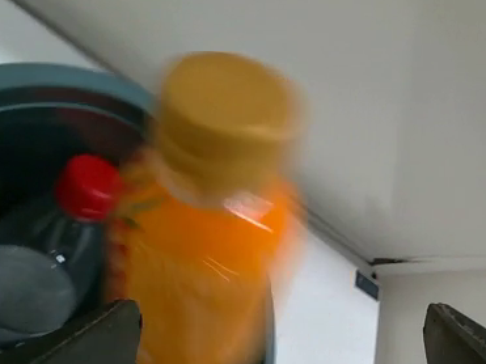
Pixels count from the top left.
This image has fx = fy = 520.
1. How far are the gripper fingertips from the bottle seen at (x=47, y=244)? Measure in centimetres.
roughly 16.3 cm
